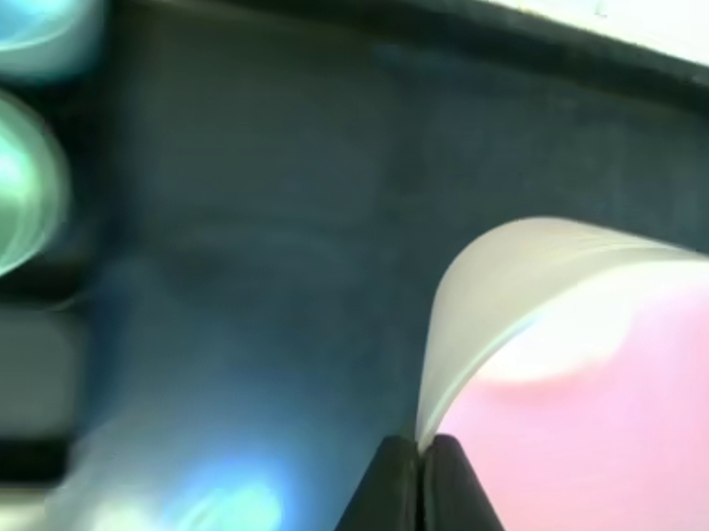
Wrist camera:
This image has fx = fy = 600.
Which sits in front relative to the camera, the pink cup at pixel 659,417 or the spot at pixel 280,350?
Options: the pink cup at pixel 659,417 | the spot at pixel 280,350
the pink cup at pixel 659,417
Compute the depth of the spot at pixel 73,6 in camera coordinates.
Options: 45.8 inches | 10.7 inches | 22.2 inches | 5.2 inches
10.7 inches
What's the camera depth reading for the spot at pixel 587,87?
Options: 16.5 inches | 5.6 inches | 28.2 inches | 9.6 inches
16.5 inches
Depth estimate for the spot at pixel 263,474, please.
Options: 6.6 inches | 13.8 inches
13.8 inches
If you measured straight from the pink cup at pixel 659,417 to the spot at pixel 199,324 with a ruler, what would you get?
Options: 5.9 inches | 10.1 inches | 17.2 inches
10.1 inches
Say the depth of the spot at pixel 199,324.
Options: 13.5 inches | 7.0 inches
13.5 inches
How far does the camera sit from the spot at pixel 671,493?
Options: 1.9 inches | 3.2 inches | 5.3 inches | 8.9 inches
5.3 inches
